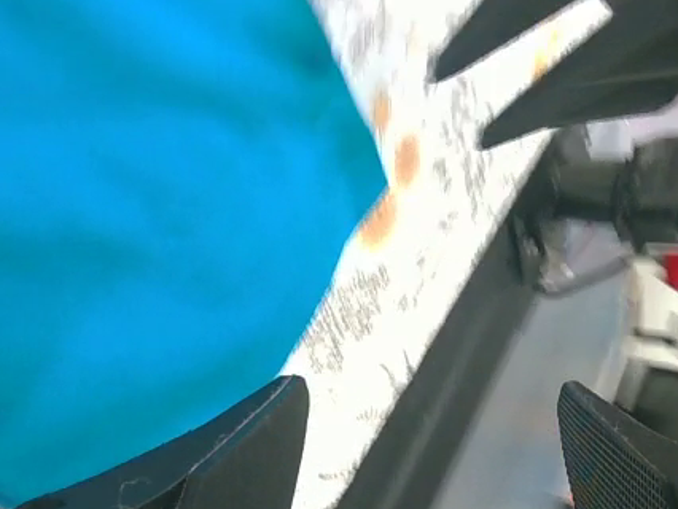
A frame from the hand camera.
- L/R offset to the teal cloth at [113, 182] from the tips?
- Left: 0.090 metres.
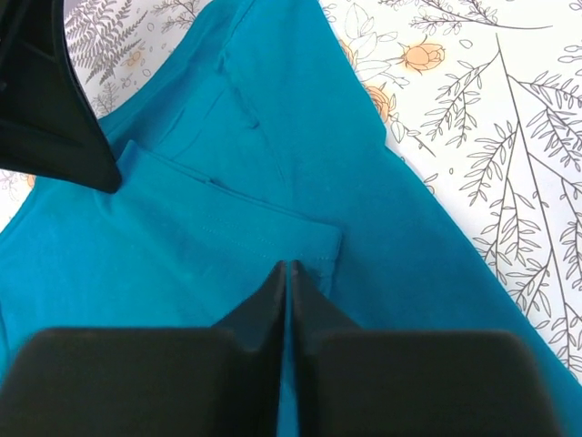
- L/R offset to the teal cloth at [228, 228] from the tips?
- Left: 0.032 metres.
